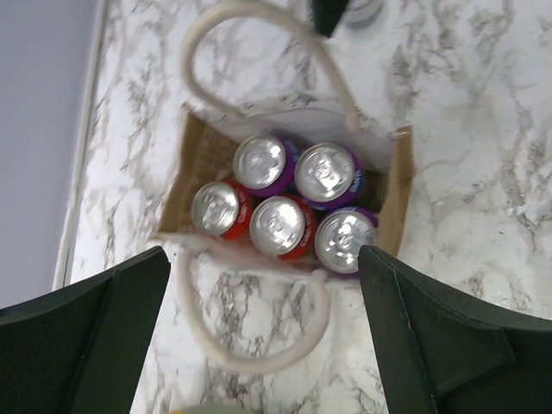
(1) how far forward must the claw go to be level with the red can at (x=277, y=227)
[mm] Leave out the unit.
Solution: 111
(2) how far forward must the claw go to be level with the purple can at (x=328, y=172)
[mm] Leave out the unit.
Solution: 142
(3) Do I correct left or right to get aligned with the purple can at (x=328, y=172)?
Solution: right
